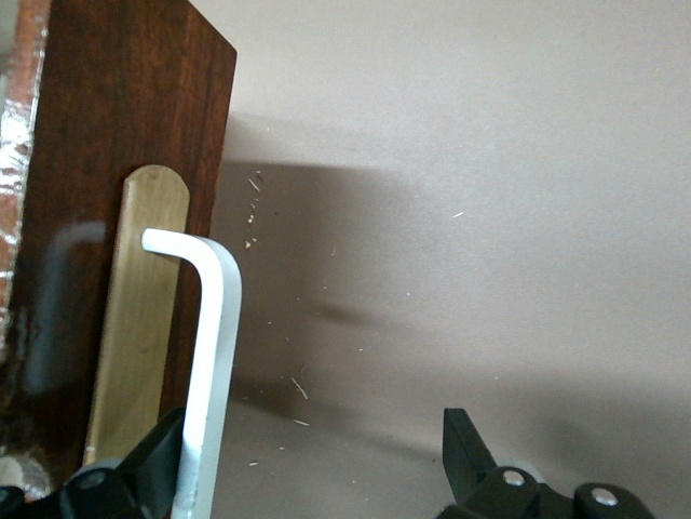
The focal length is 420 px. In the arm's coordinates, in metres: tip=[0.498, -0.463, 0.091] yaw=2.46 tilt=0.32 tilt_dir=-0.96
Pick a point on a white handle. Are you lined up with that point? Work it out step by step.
White handle: at (209, 357)
Spot straight below the gripper: (382, 363)
Gap right in the picture: about -0.021 m
Gap up in the picture: about 0.033 m
Picture right, in the arm's axes = (cos(yaw), sin(yaw)) = (cos(2.46), sin(2.46)) = (-0.777, 0.630)
Picture up, in the arm's axes = (-sin(yaw), cos(yaw)) = (-0.630, -0.777)
Move = gap right * picture right + gap up * picture up = -0.021 * (-0.777, 0.630) + 0.033 * (-0.630, -0.777) = (-0.004, -0.039) m
Target = tip + move = (0.498, -0.463) + (-0.004, -0.039) = (0.494, -0.502) m
Distance to move = sqrt((-0.004)^2 + (-0.039)^2) = 0.039 m
Lined up (within 0.02 m)? 0.039 >= 0.02, so no
